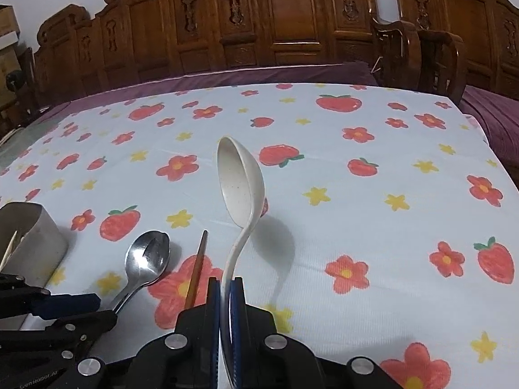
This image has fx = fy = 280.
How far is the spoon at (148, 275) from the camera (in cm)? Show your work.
Real size ≈ 3.1 cm
Edge pixels: (125, 269), (161, 279)
Size in pixels = √((161 - 125)² + (279 - 269)²) = 37 px
Distance = focal length · real size / size in pixels = 280 · 3.1 / 37 = 23.5 cm
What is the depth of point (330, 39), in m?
0.89
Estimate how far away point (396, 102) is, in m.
0.39
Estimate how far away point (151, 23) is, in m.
1.10
